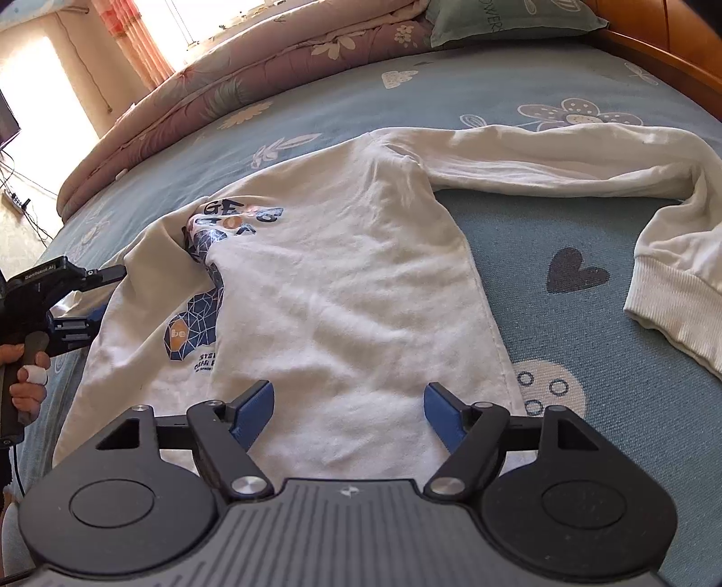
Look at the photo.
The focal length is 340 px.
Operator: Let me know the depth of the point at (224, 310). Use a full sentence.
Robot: Judging by eye, the point at (224, 310) is 19.1 centimetres from the camera.
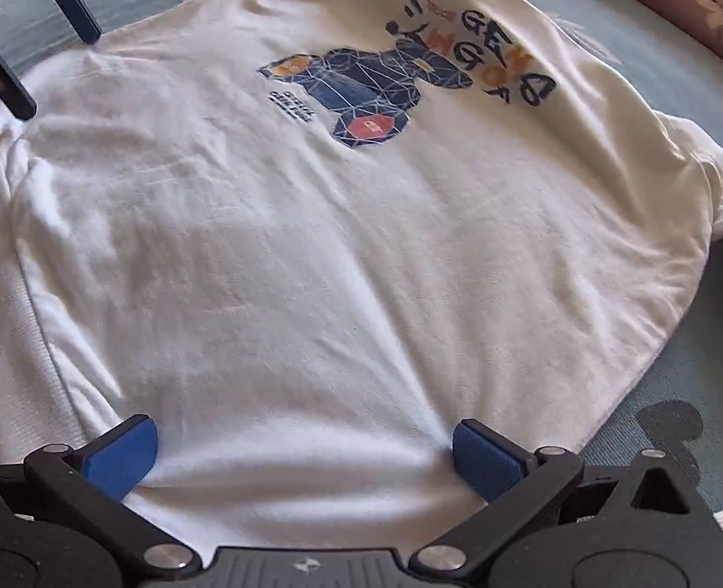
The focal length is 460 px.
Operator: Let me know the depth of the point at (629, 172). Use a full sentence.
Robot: Judging by eye, the point at (629, 172) is 22.8 centimetres from the camera.
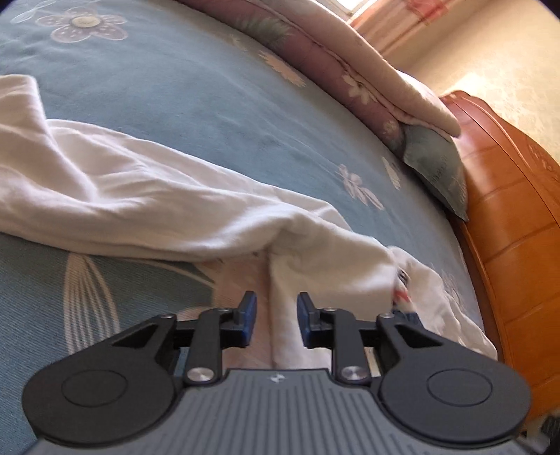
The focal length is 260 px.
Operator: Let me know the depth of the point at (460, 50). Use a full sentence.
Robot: Judging by eye, the point at (460, 50) is 128.9 centimetres from the camera.
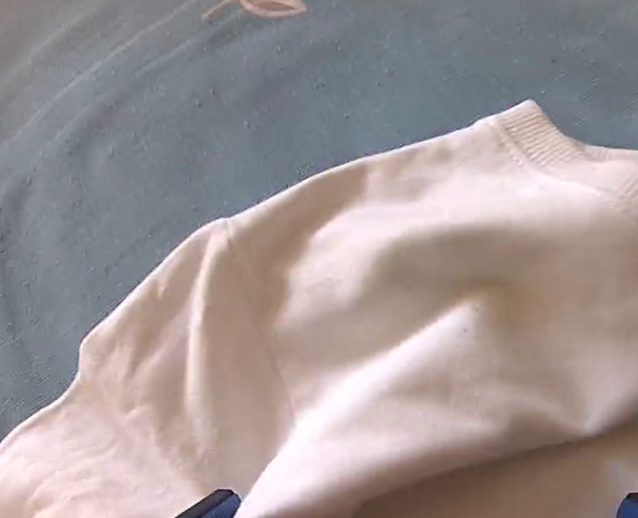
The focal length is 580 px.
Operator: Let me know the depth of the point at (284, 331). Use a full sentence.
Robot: Judging by eye, the point at (284, 331) is 16.4 centimetres from the camera.
